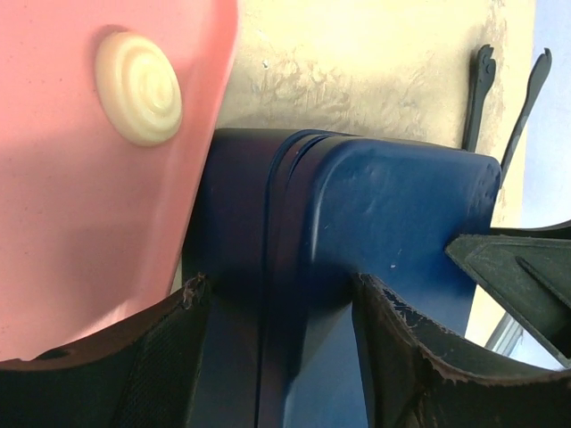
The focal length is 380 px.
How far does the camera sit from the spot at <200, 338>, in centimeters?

12.3

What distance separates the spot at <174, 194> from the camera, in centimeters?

15.4

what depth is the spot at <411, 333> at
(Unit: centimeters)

8.6

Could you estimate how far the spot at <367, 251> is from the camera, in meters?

0.148

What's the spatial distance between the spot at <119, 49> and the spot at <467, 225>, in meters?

0.190

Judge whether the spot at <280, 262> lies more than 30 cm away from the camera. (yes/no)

No.

